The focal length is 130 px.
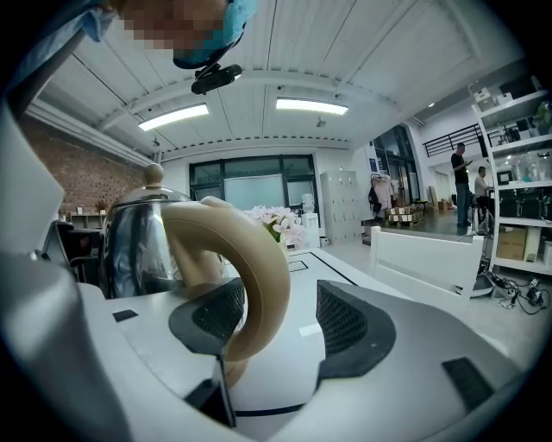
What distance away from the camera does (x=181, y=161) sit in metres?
2.865

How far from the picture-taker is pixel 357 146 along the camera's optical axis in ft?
10.484

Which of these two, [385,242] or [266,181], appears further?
[266,181]

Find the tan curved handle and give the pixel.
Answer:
[250,267]

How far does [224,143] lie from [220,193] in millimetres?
1315

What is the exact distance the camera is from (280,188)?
3.548 meters

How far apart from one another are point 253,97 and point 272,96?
0.318m

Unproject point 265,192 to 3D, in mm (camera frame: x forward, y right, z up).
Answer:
(3493, -335, 643)

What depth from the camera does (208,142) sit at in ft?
9.148

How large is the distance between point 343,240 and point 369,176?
2376mm

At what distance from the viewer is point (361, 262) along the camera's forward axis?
1.932 metres

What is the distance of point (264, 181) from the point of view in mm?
3491

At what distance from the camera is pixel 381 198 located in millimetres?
3298

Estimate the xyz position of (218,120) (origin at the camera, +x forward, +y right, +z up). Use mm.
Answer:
(2109, -1168, 1906)

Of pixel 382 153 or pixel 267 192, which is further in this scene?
pixel 382 153

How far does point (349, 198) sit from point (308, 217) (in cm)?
126.1

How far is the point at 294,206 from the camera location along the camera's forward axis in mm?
3602

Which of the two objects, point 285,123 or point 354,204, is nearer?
point 285,123
